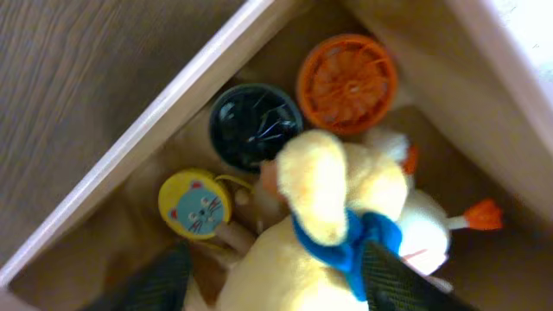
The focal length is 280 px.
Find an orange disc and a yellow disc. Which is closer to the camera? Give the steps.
Orange disc: at (348, 76), depth ≈ 14.5 cm
Yellow disc: at (194, 201), depth ≈ 18.7 cm
Compare the depths: 14.5 < 18.7
Closer to the camera: orange disc
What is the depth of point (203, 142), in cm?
18.2
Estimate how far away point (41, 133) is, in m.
0.19
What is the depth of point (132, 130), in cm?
7.7
